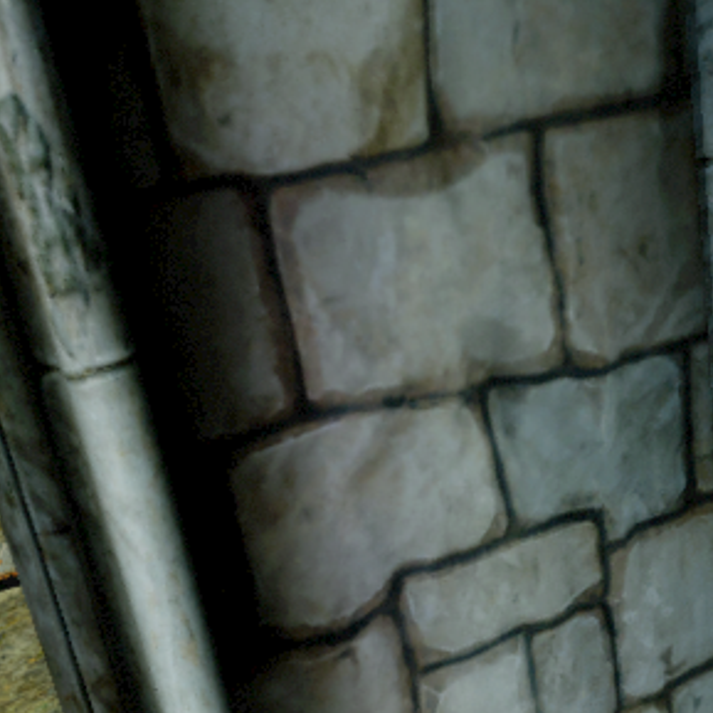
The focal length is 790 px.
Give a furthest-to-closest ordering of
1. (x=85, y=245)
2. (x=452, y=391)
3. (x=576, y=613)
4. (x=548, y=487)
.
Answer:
(x=576, y=613) → (x=548, y=487) → (x=452, y=391) → (x=85, y=245)

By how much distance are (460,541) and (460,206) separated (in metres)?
0.33

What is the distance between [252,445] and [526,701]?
44cm

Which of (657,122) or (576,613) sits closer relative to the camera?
(657,122)

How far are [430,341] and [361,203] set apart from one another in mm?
143

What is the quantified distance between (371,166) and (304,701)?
511 millimetres

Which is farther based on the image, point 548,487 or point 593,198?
point 548,487

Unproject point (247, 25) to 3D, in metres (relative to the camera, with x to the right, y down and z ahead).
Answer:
(-0.09, -0.26, 0.63)

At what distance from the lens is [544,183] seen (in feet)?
2.49

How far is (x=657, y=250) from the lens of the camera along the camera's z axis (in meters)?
0.81

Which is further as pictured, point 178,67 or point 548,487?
point 548,487

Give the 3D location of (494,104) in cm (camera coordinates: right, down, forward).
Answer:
(13, -23, 71)

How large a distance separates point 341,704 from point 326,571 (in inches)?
5.7

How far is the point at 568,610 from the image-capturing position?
87cm

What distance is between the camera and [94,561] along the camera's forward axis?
70 centimetres

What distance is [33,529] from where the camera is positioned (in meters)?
0.72

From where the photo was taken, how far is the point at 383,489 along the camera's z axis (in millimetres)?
746

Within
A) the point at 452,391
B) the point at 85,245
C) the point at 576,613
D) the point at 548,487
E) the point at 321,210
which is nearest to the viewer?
the point at 85,245

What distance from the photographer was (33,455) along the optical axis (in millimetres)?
691

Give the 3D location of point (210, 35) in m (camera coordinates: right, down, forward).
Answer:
(-0.11, -0.25, 0.62)

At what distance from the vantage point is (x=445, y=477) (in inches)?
30.2

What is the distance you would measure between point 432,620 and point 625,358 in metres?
0.34

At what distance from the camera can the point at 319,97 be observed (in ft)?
2.16
